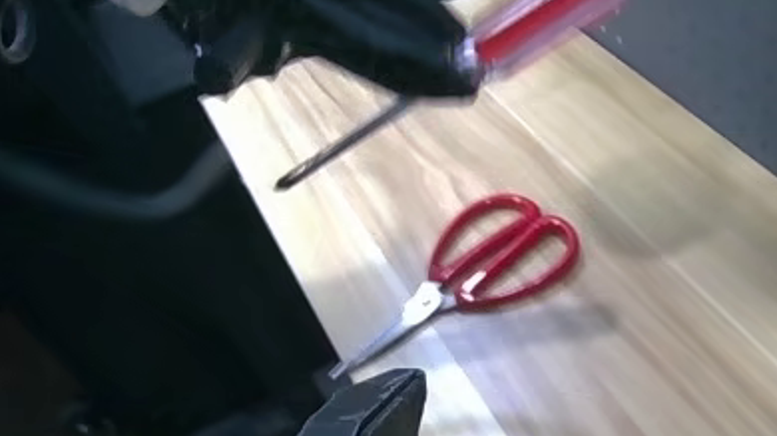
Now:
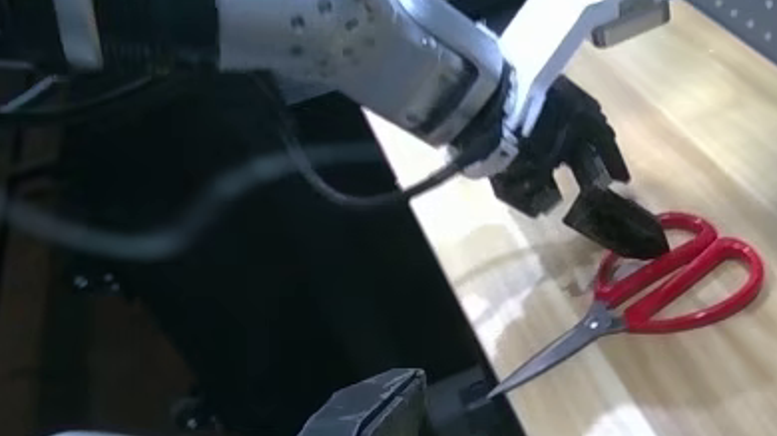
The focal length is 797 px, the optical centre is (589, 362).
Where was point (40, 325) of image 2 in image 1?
out of view
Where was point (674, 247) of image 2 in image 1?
[502, 227]
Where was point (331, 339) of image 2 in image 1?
[216, 331]
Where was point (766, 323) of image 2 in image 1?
[581, 293]
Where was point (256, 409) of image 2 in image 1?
[147, 407]
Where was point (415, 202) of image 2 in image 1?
[261, 200]
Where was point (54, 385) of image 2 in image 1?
out of view
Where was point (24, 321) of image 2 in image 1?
out of view
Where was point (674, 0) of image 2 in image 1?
out of view
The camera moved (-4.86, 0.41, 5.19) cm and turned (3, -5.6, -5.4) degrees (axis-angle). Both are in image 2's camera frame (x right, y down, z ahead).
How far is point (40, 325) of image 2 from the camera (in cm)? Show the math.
Match in image 1: out of view, so can't triangulate
Depth ≈ 145.6 cm
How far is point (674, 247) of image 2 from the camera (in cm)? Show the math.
Match in image 1: (502, 227)
Lens distortion: small
Corrected for the turn = (502, 227) rotated by (-3, 5.6, 5.4) degrees = (591, 266)
Parallax in x = 591 - 674 = -83 px
Pixels from centre = 591 - 589 = 2 px
Depth = (focal length · move right - pixels from centre · move ahead) / parallax = (797 · (-4.86) - 2 · 5.19) / (-83) = (-3873.42 - 10.38) / (-83) = -3883.8 / (-83) = 46.8 cm
